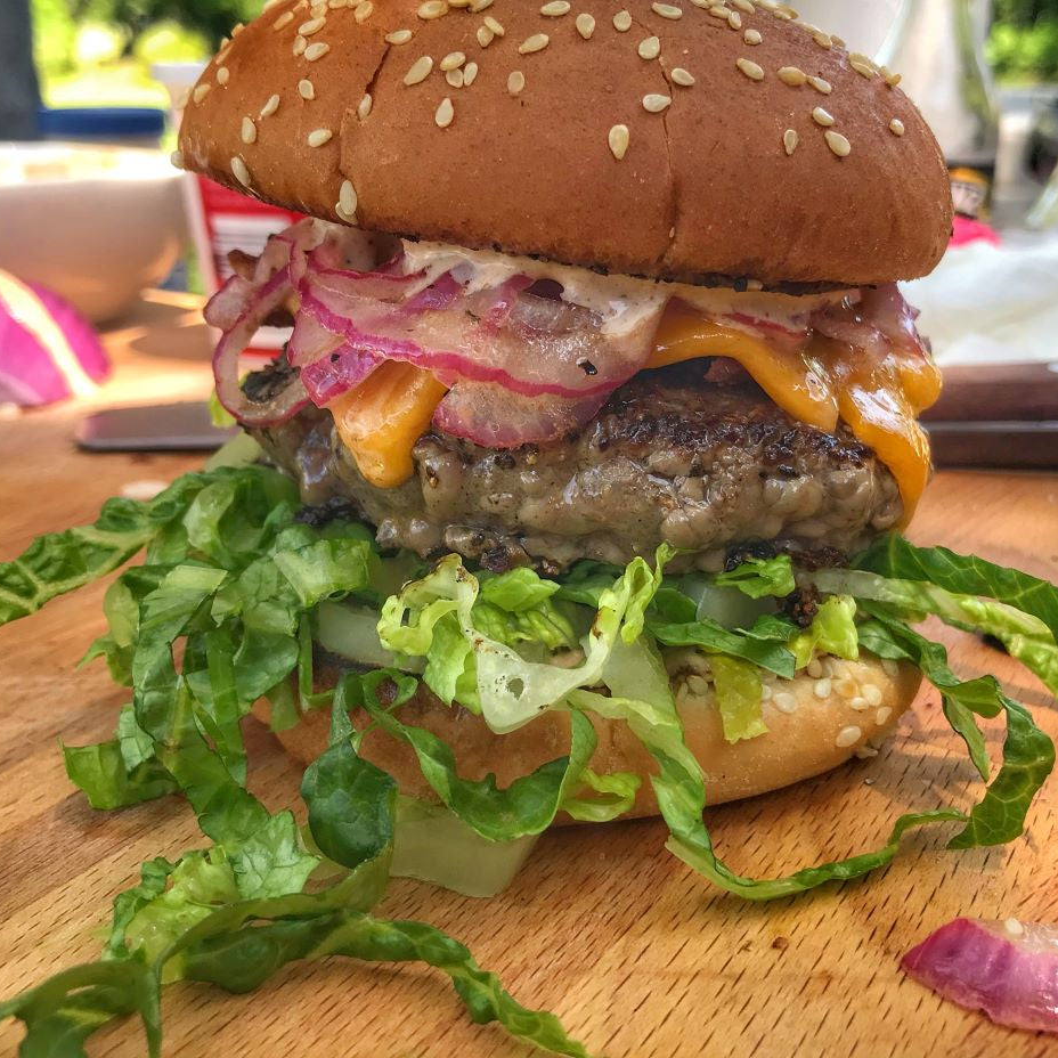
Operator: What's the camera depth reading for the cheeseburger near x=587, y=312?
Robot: Roughly 266 millimeters
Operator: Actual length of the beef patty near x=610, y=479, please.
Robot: Roughly 90 millimeters
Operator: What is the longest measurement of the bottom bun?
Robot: Roughly 88 millimeters
